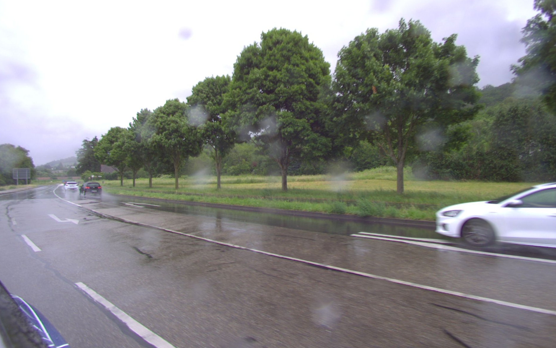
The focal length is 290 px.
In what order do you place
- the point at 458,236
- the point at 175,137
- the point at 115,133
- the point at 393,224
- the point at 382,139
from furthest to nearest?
the point at 115,133, the point at 175,137, the point at 382,139, the point at 393,224, the point at 458,236

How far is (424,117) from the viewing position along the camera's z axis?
19.1 m

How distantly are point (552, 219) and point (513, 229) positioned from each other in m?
0.65

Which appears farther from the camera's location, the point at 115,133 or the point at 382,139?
the point at 115,133

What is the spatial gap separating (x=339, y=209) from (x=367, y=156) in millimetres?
65413

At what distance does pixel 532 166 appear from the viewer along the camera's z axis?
118 ft

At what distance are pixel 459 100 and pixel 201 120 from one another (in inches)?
831

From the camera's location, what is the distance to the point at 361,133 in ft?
68.4

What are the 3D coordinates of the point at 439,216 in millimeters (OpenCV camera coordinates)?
(5522, 1408, 10236)

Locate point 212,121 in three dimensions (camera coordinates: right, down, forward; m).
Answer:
(-6.46, -4.93, 28.64)

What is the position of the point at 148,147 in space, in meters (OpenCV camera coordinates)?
(-16.20, -3.25, 36.54)

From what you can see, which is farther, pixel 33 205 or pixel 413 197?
pixel 33 205

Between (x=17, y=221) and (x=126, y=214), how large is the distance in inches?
159

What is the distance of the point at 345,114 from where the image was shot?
1851cm

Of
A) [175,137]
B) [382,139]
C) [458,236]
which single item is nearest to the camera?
[458,236]

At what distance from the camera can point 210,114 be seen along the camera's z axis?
28.2m

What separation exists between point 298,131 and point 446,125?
946 centimetres

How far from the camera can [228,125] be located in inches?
922

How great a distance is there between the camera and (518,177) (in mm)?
35702

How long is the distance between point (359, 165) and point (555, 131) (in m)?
41.8

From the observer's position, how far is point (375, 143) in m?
20.1

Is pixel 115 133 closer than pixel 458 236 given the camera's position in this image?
No

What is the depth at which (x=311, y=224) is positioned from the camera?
13.6 metres
